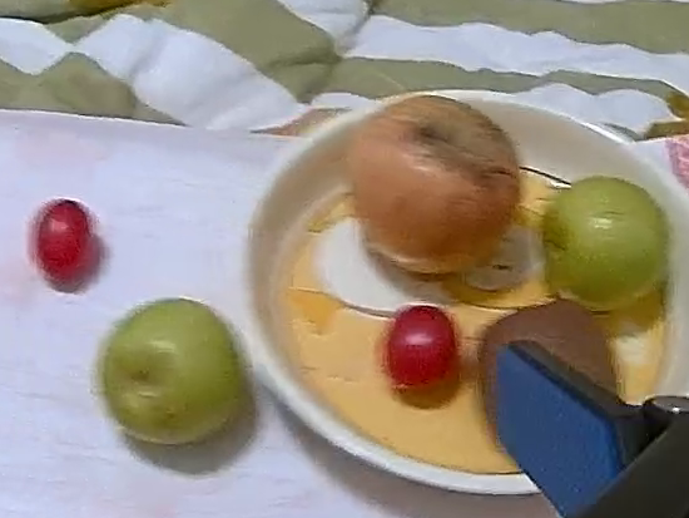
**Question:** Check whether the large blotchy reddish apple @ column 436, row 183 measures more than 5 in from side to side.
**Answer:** No

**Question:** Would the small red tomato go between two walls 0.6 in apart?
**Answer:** No

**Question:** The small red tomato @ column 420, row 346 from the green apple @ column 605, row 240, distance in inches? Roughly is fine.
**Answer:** 3 in

